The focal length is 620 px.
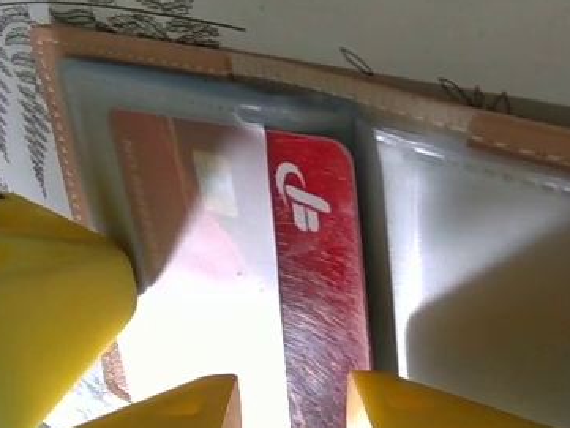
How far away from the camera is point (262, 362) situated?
122mm

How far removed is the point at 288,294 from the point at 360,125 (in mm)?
35

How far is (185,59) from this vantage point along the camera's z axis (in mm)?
106

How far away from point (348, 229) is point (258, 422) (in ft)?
0.203

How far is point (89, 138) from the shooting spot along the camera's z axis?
13.0 centimetres

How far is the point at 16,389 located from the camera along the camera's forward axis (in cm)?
11.0

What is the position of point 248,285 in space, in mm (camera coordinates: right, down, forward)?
(-7, 13, 113)

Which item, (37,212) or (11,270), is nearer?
(11,270)

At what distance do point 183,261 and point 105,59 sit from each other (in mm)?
43

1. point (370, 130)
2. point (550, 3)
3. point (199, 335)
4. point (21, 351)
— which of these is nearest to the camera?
point (550, 3)

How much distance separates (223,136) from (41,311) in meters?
0.047

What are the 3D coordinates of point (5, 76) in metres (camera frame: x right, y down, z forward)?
(-0.072, -0.035, 0.155)

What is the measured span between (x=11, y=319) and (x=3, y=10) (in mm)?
77

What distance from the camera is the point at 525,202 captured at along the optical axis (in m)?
0.076

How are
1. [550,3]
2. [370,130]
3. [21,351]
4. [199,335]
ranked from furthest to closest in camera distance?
1. [199,335]
2. [21,351]
3. [370,130]
4. [550,3]

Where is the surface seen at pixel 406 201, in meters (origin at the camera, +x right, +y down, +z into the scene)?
(0.017, -0.002, 0.086)

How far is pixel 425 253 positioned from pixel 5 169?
0.461 ft

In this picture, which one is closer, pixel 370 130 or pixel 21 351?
pixel 370 130

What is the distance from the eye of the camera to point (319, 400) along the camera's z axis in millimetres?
116

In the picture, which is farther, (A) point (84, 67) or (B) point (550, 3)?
(A) point (84, 67)

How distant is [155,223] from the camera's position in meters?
0.124

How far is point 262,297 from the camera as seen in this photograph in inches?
4.42

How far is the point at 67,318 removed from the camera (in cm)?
11.7
